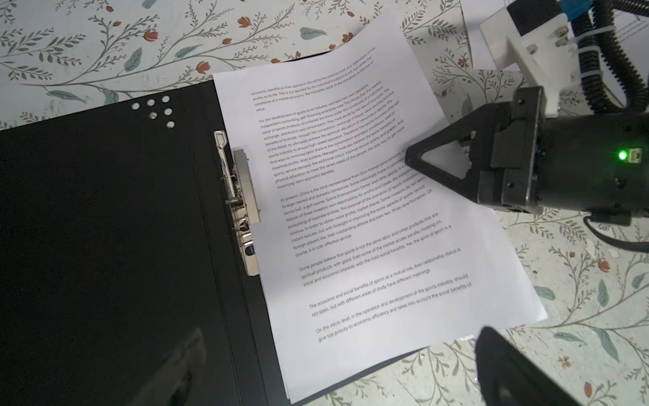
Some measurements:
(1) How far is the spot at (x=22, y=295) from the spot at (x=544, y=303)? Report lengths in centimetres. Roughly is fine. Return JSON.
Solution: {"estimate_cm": 46}
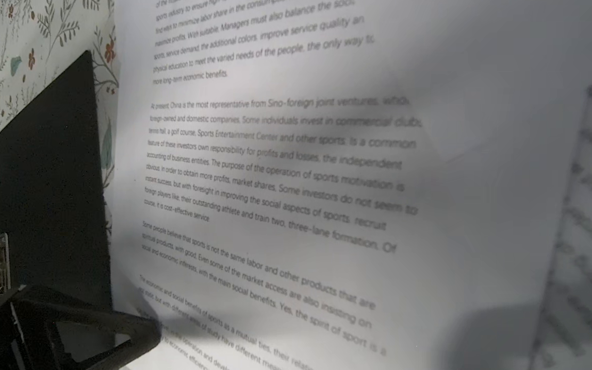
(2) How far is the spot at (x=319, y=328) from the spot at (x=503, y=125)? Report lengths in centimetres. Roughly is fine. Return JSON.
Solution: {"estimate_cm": 8}
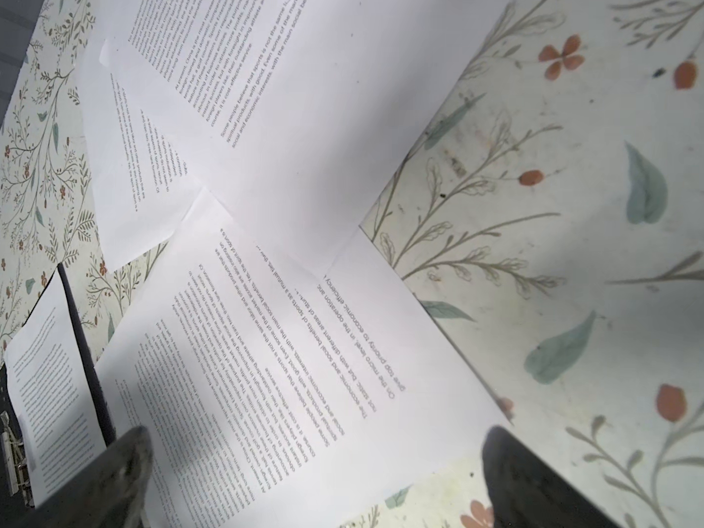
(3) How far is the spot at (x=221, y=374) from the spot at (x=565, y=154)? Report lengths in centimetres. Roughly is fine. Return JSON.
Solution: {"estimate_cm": 22}
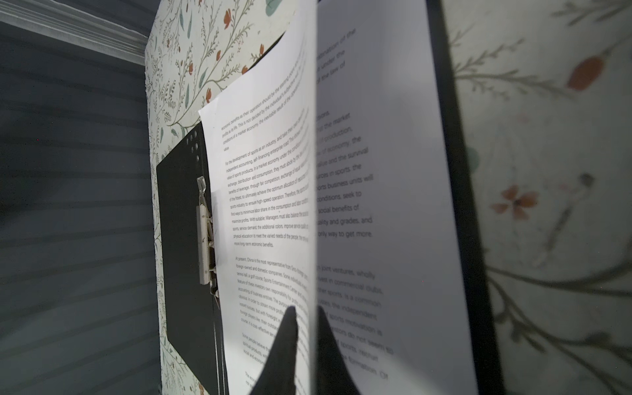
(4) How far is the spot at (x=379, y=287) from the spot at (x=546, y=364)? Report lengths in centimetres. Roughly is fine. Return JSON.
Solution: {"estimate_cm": 5}
